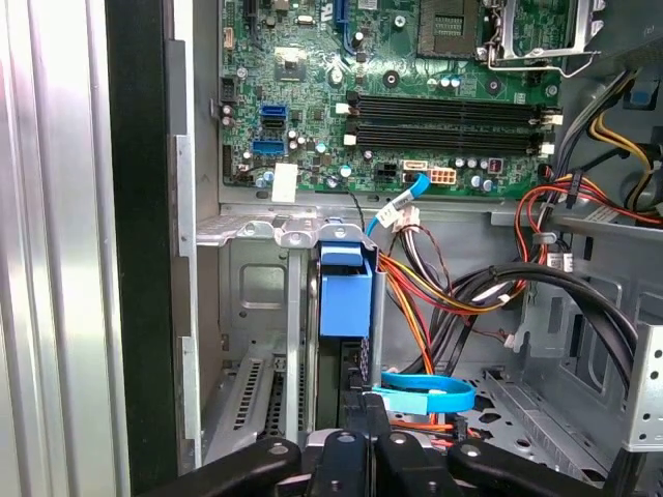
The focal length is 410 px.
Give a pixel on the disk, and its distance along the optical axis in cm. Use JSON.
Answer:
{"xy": [352, 364], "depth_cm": 18.2}

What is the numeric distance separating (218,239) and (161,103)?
2.20 inches

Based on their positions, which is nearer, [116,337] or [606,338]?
[606,338]

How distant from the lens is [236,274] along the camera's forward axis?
0.33 metres

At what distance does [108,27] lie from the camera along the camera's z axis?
0.14 meters

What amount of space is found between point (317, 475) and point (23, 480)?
0.40 metres

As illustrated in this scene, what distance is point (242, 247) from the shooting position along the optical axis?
323 millimetres

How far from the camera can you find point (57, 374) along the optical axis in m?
0.34

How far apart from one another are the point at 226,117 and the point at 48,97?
0.456ft

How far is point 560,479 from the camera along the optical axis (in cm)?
9.1

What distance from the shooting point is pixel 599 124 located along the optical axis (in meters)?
0.28

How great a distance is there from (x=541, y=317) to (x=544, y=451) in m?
0.09

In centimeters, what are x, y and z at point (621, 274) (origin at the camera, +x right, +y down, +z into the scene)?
(17.0, 1.2, 23.8)

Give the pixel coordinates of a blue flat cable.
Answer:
[427,391]

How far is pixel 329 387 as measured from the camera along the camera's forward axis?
0.603 ft

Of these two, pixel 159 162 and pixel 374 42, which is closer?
pixel 159 162

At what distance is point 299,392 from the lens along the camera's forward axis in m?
0.19

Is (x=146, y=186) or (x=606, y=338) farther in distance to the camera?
(x=606, y=338)

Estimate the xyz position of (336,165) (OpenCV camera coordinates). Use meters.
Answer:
(0.003, -0.065, 0.301)
